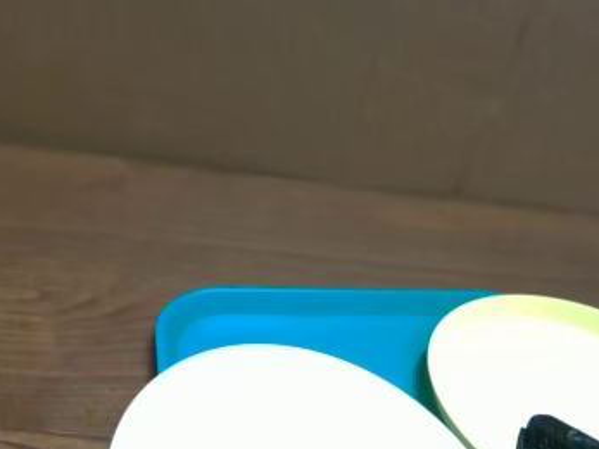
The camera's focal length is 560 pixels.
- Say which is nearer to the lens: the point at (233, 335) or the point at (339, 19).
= point at (233, 335)
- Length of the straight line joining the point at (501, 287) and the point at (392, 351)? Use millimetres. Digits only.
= 163
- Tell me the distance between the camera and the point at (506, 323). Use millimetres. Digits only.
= 408
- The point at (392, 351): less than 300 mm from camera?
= no
